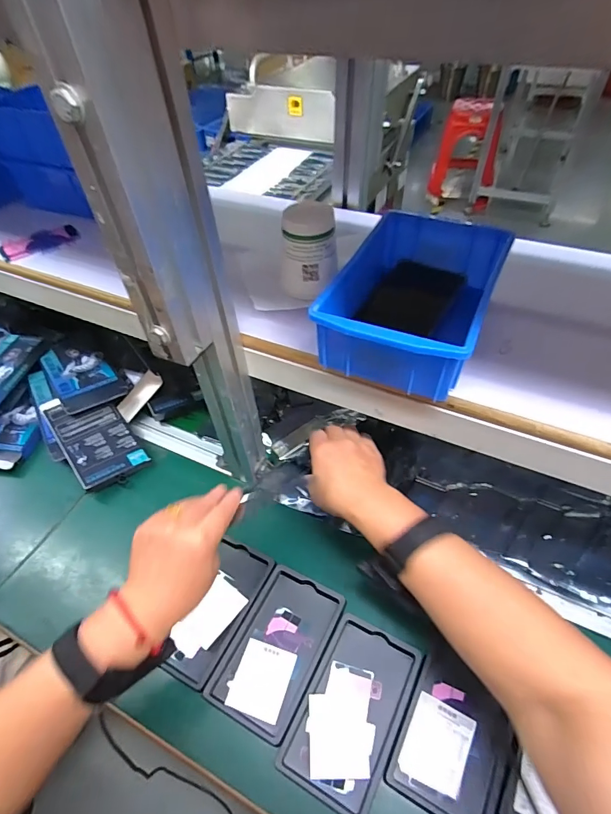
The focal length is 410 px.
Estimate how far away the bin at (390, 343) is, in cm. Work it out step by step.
Edges: (432, 217), (371, 383)
Actual size ≈ 16.7 cm
Size in the image = sqrt((432 - 371)^2 + (383 - 217)^2) = 177 px
Distance = focal length * actual size / size in the image = 410 * 16.7 / 177 = 38.7 cm
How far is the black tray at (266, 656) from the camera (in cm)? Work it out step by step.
Edges: (312, 580), (239, 724)
Actual size ≈ 17.7 cm
Size in the image = sqrt((312 - 239)^2 + (724 - 580)^2) = 161 px
Distance = focal length * actual size / size in the image = 410 * 17.7 / 161 = 45.1 cm
